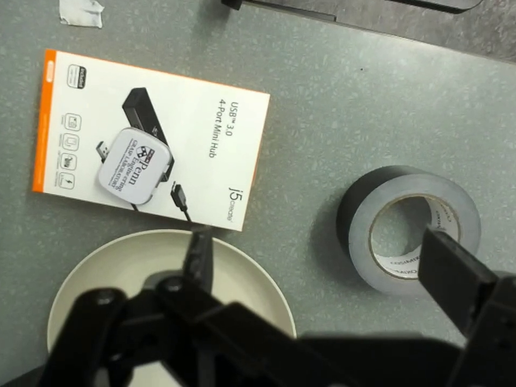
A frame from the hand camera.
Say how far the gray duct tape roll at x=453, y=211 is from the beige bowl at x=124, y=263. It comes to 31.9cm.
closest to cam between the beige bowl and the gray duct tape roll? Closer: the gray duct tape roll
